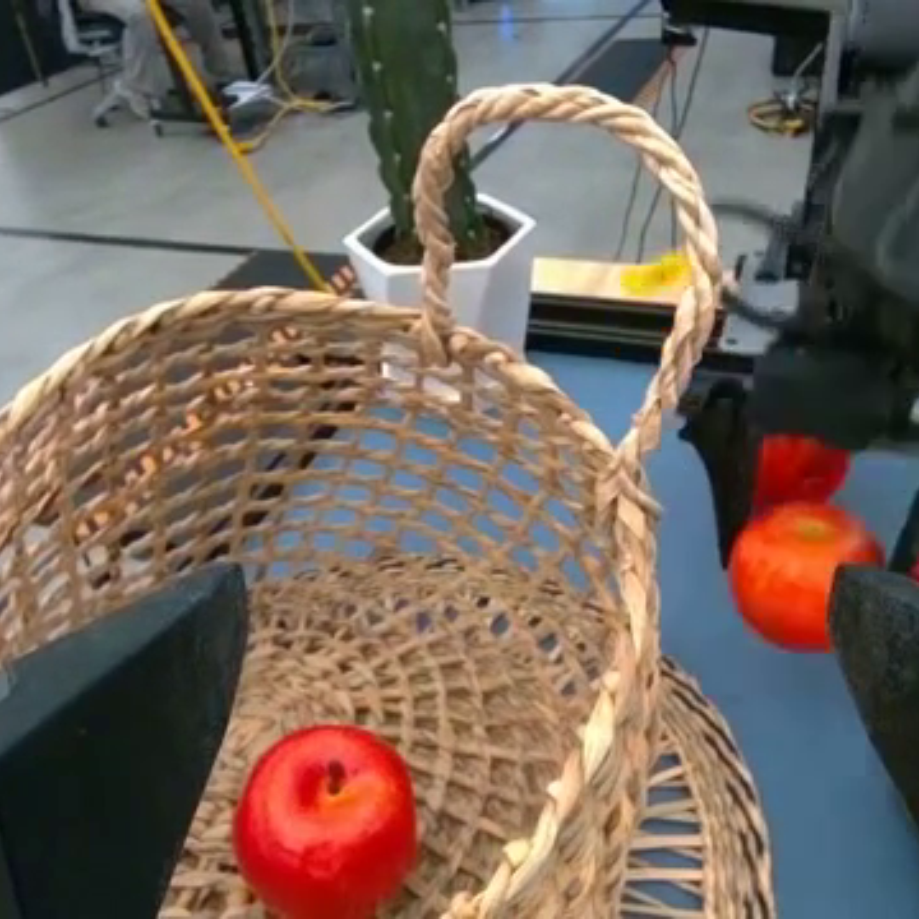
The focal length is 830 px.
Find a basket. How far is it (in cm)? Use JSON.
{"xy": [238, 435], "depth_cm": 42.0}
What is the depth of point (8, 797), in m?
0.06
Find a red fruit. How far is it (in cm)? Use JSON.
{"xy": [322, 833], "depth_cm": 32.2}
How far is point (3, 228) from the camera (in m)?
3.55
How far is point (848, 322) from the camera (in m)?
0.34
